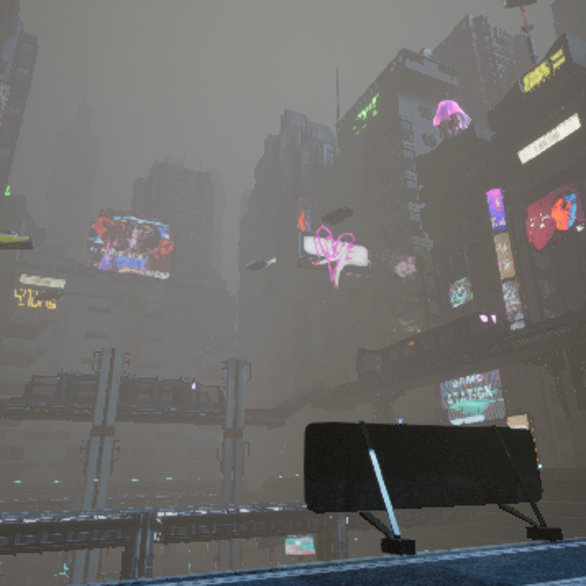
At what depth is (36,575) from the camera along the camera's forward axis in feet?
275

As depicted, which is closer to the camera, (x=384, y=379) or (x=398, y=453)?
(x=398, y=453)

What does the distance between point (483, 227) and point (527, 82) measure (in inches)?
680

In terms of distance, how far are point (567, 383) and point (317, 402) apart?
36740 millimetres

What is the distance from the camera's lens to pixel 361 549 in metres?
58.0

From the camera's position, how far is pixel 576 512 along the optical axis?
35.4 m

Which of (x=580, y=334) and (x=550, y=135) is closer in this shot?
(x=580, y=334)

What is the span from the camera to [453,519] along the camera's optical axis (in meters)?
42.7

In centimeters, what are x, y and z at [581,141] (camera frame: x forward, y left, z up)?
(5125, -2938, 1537)

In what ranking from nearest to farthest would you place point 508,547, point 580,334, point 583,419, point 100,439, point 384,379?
point 508,547, point 580,334, point 583,419, point 100,439, point 384,379

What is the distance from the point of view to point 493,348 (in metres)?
44.7

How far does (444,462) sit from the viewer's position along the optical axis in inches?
570

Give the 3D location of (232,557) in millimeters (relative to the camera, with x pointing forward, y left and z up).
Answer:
(57062, 6126, -27468)

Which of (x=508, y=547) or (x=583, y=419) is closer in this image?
(x=508, y=547)

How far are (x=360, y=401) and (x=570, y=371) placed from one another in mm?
33232

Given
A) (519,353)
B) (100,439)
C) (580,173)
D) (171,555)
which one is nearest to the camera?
(519,353)

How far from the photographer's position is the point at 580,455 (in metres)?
38.8

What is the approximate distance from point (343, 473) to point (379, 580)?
4.32m

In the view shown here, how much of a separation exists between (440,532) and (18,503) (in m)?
56.2

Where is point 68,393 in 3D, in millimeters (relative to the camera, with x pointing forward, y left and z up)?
(56131, 23119, -10190)

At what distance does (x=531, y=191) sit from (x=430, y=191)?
18158 millimetres

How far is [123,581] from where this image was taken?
9180mm

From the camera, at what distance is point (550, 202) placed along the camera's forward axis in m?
50.7
